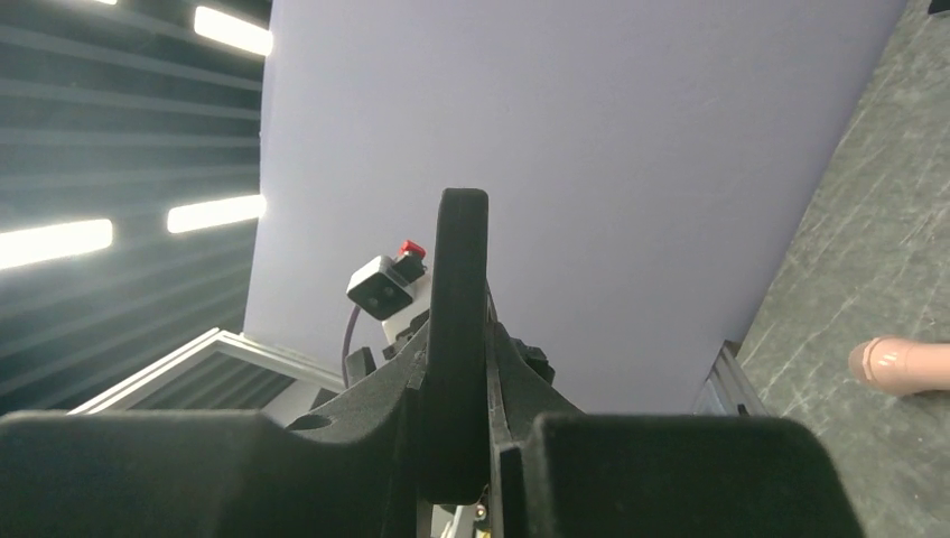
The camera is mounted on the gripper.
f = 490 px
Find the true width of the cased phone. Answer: Around 1.3 centimeters, I'd say.
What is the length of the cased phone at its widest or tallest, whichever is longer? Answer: Looks like 7.3 centimeters.
